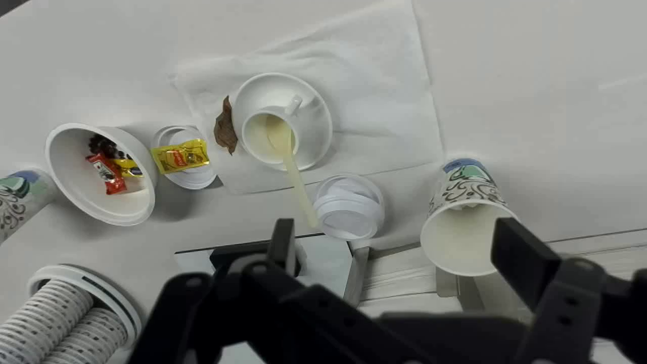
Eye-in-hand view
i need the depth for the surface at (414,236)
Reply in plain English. Roughly 49.8 cm.
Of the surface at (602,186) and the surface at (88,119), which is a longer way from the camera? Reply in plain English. The farther one is the surface at (88,119).
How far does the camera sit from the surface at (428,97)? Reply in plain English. It's 39.3 cm away.
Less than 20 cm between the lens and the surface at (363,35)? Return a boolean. false
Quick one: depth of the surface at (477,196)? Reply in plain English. The camera is 32.9 cm from the surface at (477,196).
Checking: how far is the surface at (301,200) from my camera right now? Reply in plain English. About 37.7 cm from the camera.
